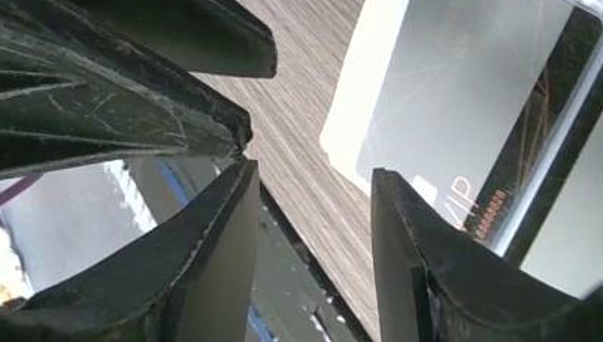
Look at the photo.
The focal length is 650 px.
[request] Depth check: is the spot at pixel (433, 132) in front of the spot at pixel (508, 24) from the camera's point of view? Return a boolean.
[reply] false
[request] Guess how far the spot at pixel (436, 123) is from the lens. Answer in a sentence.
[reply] The spot at pixel (436, 123) sits about 20.2cm away.
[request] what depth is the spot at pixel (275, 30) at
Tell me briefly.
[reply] 26.3cm, roughly.
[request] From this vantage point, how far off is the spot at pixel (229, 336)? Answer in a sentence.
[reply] It's roughly 11.1cm from the lens.
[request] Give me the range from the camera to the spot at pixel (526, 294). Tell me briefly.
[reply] About 7.6cm from the camera.
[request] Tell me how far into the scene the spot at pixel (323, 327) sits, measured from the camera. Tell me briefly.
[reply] 28.8cm from the camera.
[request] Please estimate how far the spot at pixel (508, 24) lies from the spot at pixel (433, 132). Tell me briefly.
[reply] Roughly 4.6cm.
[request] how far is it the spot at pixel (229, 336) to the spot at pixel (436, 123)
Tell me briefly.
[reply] Somewhere around 11.4cm.
